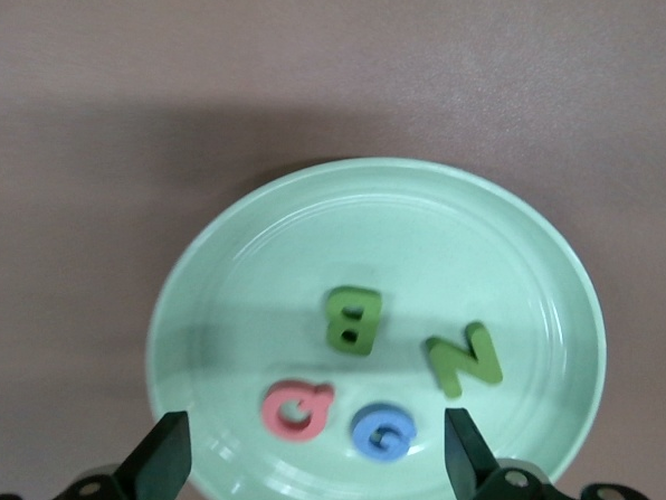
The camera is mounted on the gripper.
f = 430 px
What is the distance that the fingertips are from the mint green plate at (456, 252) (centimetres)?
Looks like 9.0 centimetres.
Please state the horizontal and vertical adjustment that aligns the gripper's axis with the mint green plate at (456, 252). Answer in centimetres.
The gripper should go 6.0 centimetres to the right and 5.9 centimetres up.
